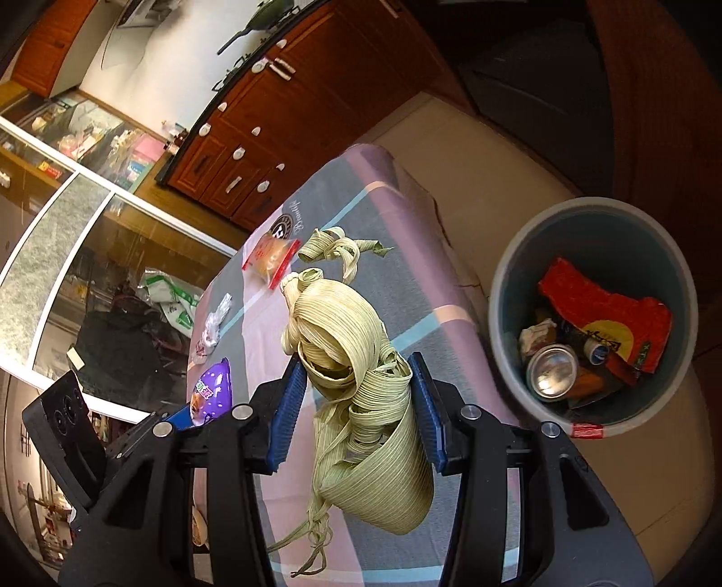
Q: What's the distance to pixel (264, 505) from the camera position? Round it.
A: 27 centimetres.
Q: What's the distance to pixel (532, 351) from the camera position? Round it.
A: 29 centimetres.
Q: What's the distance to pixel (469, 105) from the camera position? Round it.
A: 76 centimetres.
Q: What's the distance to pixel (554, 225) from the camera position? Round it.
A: 25 centimetres.
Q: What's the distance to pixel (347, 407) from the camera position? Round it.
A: 11 centimetres.
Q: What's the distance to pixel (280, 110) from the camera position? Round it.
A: 106 centimetres.
